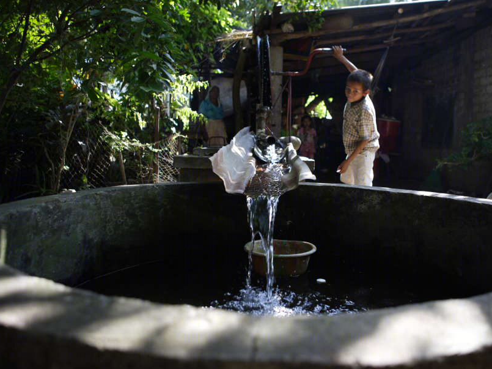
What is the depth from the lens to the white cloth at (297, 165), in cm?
308.4
